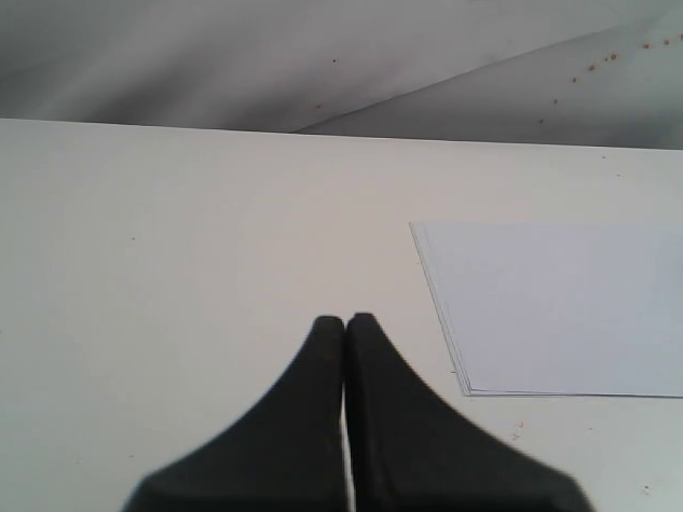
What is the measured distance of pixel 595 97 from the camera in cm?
76.9

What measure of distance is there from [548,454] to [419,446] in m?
0.30

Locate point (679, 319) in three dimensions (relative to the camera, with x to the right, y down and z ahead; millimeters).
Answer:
(271, 51, 434)

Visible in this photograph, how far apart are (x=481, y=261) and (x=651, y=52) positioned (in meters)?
0.48

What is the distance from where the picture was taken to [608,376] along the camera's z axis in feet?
1.25

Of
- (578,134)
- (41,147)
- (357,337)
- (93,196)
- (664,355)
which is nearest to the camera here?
(357,337)

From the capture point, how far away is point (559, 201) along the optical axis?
0.58 meters

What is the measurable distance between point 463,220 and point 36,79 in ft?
2.07

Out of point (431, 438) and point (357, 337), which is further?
point (357, 337)

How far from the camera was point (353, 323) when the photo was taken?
11.4cm

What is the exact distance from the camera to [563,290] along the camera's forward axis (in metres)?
0.46

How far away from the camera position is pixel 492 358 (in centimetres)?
38.8

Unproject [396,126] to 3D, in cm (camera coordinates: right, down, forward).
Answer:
(8.4, -19.7, 80.1)

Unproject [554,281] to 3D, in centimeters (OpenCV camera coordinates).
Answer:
(18.4, 2.2, 46.4)

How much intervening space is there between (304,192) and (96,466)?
1.091 ft

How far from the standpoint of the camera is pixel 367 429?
2.92 inches

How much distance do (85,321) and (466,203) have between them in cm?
37.8

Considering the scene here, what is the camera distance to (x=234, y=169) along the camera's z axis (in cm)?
59.8

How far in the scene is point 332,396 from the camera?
0.271 ft

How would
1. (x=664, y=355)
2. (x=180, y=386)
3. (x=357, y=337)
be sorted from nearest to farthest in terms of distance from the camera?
(x=357, y=337), (x=180, y=386), (x=664, y=355)

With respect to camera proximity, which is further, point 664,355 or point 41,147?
point 41,147

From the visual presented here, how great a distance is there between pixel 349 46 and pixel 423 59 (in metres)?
0.11

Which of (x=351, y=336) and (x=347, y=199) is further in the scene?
(x=347, y=199)
